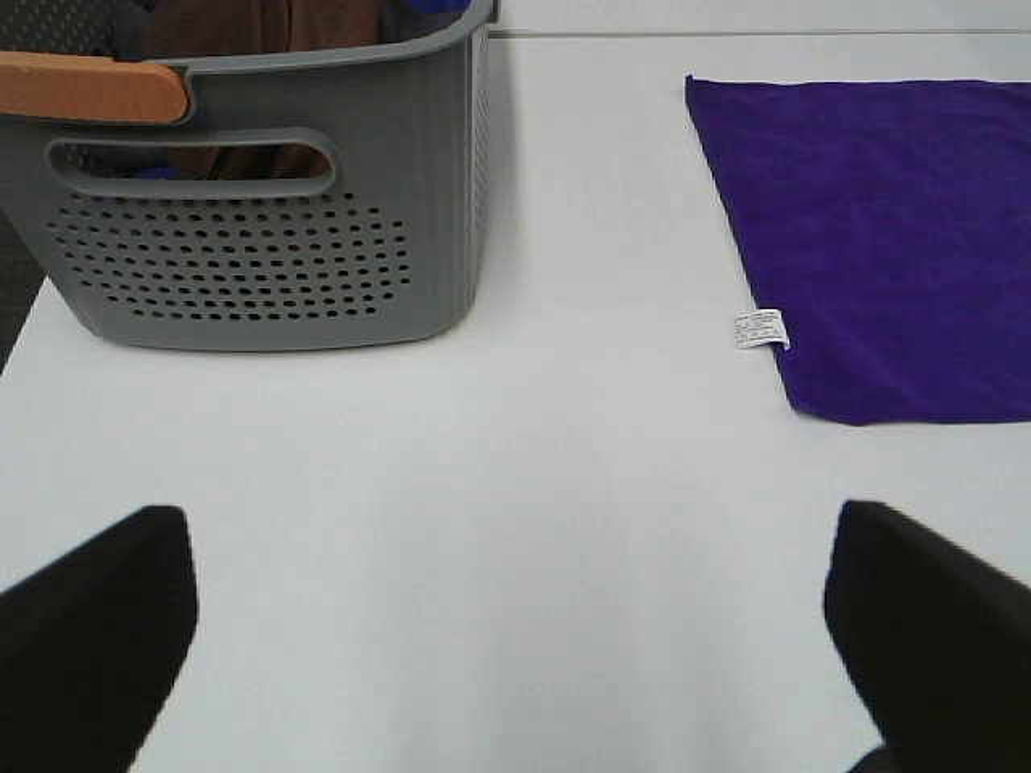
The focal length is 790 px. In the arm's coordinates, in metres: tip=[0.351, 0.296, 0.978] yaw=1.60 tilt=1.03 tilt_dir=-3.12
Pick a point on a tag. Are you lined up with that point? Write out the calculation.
Tag: at (759, 330)
Spot straight below the gripper: below the picture
Offset right in the picture: about 0.152 m
Offset up in the picture: about 0.249 m
Picture right, in the arm's axes = (cos(yaw), sin(yaw)) = (cos(1.60), sin(1.60)) = (-0.029, 1.000)
Picture up, in the arm's axes = (-sin(yaw), cos(yaw)) = (-1.000, -0.029)
Move = offset right * picture right + offset up * picture up = 0.152 * (-0.029, 1.000) + 0.249 * (-1.000, -0.029) = (-0.253, 0.145) m
New position = tip + move = (0.351, 0.296) + (-0.253, 0.145) = (0.098, 0.441) m
Length of the move = sqrt((-0.253)^2 + 0.145^2) = 0.292 m
Lined up (within 0.02 m)? 0.292 >= 0.02, so no
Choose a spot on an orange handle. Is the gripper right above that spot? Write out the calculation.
Orange handle: at (89, 84)
Spot straight below the gripper: below the picture
Offset right in the picture: about -0.155 m
Offset up in the picture: about 0.213 m
Picture right, in the arm's axes = (cos(yaw), sin(yaw)) = (cos(1.60), sin(1.60)) = (-0.029, 1.000)
Picture up, in the arm's axes = (-sin(yaw), cos(yaw)) = (-1.000, -0.029)
Move = offset right * picture right + offset up * picture up = -0.155 * (-0.029, 1.000) + 0.213 * (-1.000, -0.029) = (-0.209, -0.161) m
New position = tip + move = (0.351, 0.296) + (-0.209, -0.161) = (0.142, 0.135) m
Length of the move = sqrt((-0.209)^2 + (-0.161)^2) = 0.264 m
Lined up (within 0.02 m)? 0.264 >= 0.02, so no
